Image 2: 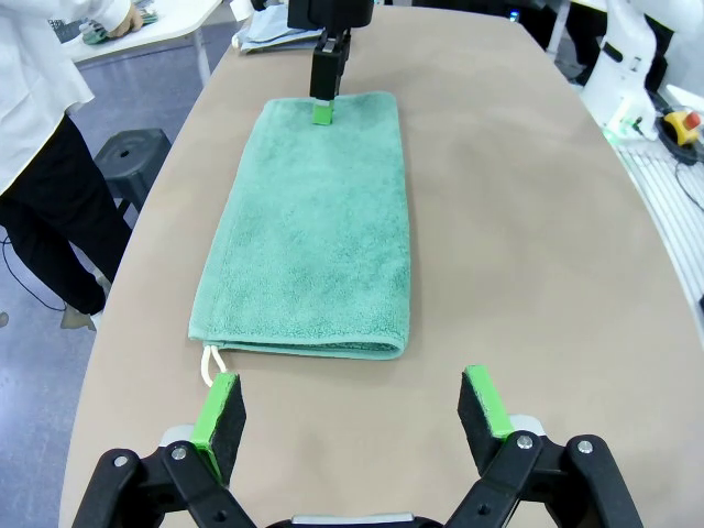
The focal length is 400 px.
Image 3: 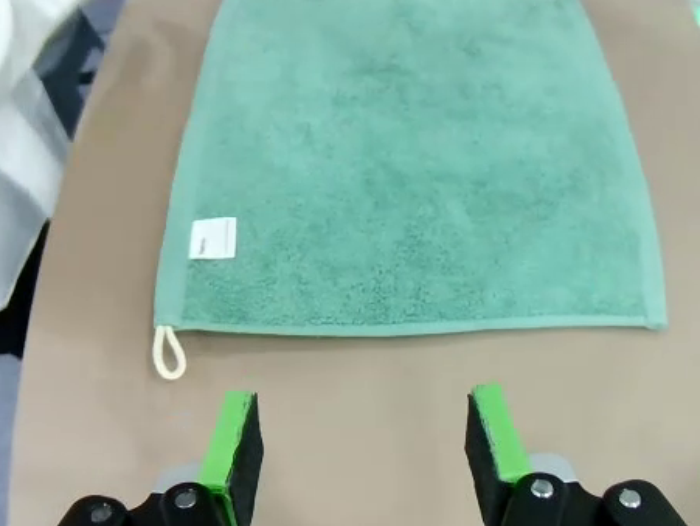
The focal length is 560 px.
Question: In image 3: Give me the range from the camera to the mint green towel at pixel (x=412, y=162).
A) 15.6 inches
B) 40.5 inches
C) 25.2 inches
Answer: A

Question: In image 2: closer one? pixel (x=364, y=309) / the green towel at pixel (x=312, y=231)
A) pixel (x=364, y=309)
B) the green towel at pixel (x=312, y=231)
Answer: A

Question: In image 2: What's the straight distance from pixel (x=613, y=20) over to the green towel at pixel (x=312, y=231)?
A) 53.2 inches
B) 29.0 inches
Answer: B

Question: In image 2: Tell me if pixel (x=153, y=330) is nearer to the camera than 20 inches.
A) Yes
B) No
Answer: A

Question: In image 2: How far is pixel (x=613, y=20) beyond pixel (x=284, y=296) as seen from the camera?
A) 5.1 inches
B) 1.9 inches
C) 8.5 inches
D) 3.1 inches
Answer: C

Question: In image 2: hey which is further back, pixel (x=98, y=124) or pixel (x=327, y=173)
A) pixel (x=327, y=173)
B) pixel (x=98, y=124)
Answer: B

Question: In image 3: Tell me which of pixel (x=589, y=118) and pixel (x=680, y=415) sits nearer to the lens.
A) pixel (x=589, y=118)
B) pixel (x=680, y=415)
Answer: B

